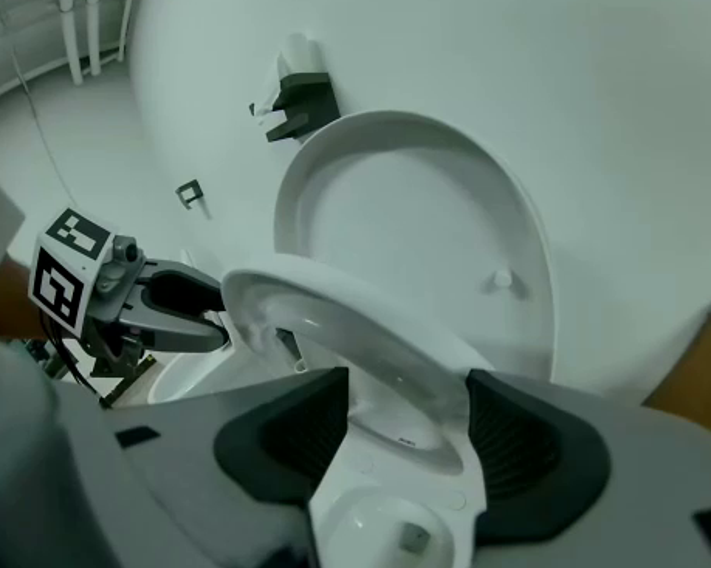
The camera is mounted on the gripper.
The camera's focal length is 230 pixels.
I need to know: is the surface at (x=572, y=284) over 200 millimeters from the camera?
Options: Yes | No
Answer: Yes
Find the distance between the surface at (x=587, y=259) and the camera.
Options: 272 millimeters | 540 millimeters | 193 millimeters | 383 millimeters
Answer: 272 millimeters
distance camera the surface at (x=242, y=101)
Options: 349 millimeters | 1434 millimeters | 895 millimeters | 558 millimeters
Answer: 558 millimeters
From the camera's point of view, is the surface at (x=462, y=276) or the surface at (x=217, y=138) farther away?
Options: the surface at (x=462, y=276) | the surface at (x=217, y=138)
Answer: the surface at (x=217, y=138)
